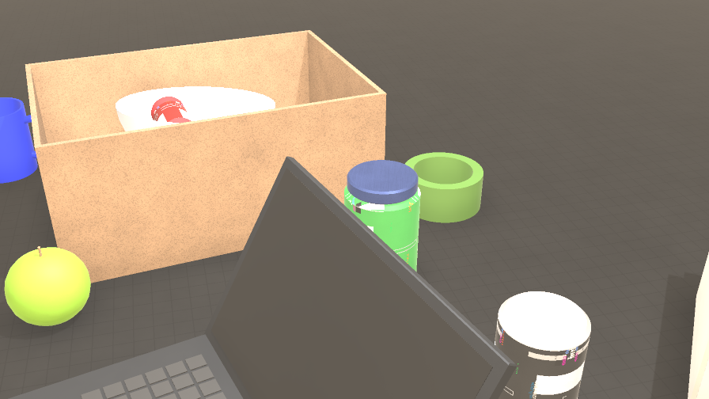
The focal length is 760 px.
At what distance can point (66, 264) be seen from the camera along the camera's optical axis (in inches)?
29.42

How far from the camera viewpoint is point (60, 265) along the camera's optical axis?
744 mm

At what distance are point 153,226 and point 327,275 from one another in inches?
11.82

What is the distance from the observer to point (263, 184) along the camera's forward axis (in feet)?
2.829

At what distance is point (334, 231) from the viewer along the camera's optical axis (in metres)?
0.617

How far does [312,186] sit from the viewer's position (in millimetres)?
657

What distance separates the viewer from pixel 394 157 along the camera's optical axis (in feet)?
3.633

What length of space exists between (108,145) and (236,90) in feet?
0.931

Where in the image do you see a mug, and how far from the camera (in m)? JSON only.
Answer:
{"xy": [15, 142], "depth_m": 1.020}

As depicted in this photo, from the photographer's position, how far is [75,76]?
0.975 meters

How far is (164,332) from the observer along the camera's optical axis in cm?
76.3

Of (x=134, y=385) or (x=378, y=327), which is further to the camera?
(x=134, y=385)

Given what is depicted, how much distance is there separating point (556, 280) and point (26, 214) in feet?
2.160

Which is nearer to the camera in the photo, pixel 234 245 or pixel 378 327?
pixel 378 327

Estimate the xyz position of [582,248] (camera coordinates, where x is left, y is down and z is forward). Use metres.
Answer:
(-0.271, 0.059, 0.897)

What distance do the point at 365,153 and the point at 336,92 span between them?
145 millimetres

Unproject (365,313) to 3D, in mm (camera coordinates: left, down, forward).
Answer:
(-9, 86, 565)

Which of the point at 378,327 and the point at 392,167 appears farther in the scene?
the point at 392,167
